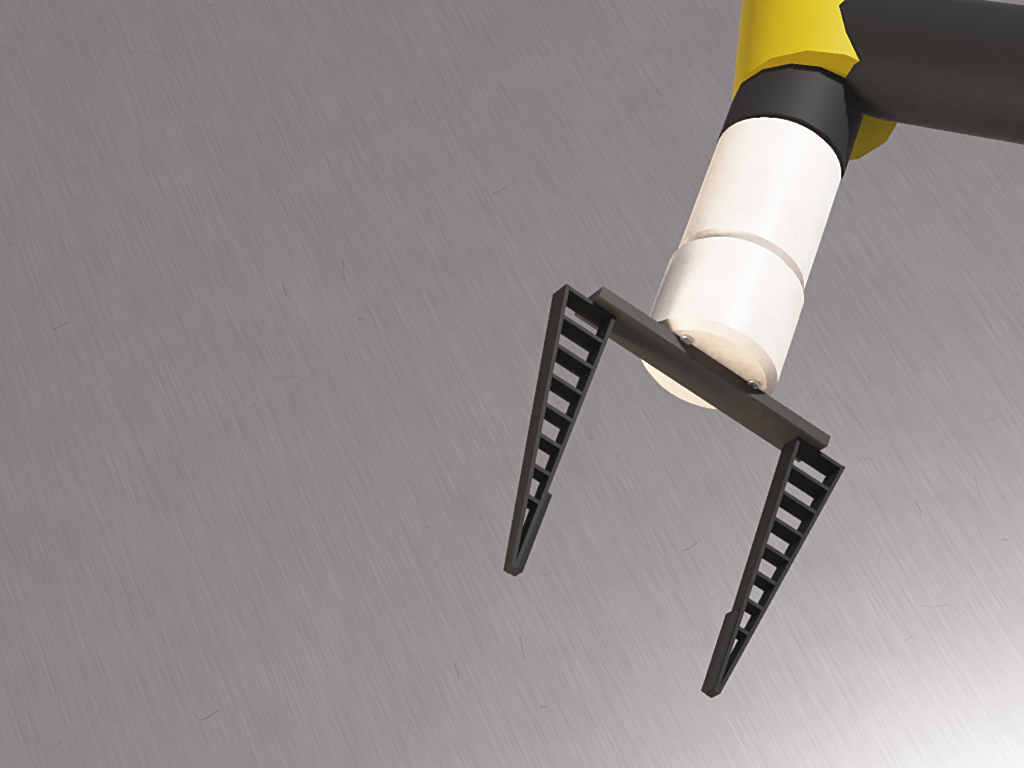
The 3D distance between the point at (938, 409) and the point at (536, 330) comes to 0.3 m.
The camera is separated from the point at (735, 158) by 1.0 m.
The camera depth at the point at (942, 28) is 1.0 m.
